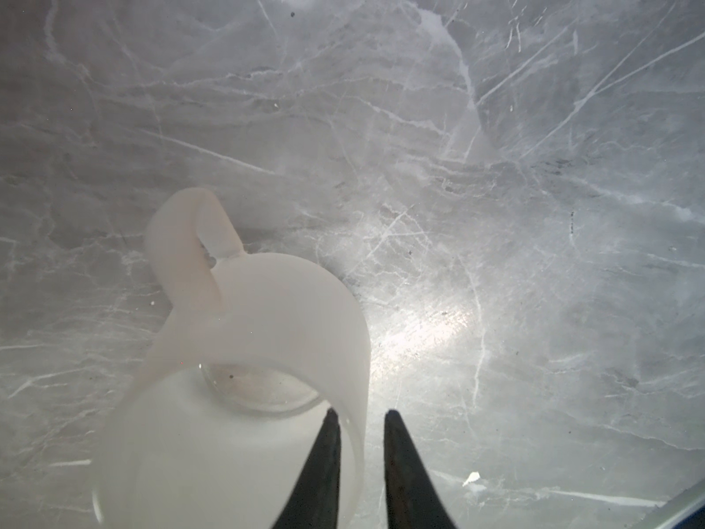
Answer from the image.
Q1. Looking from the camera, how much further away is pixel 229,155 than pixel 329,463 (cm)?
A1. 7.8

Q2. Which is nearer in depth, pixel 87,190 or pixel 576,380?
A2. pixel 87,190

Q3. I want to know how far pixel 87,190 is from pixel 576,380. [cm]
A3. 30.7

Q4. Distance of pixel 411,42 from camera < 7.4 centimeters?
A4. No.

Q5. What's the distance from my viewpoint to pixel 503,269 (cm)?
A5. 17.8

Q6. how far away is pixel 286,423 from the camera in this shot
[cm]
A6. 17.7

